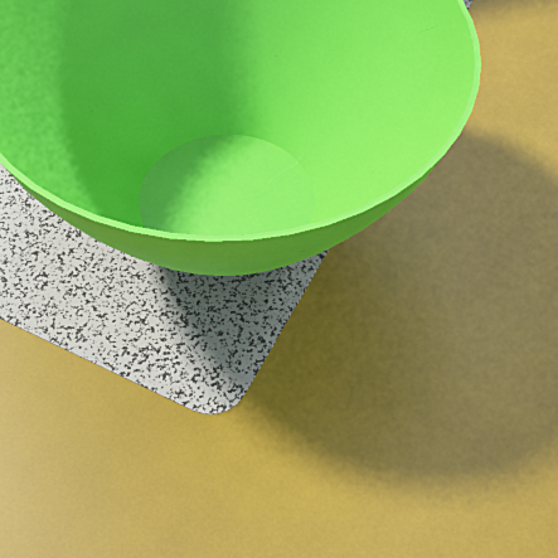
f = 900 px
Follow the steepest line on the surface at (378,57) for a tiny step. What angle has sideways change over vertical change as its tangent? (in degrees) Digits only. 30
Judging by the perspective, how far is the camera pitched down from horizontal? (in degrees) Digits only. 55
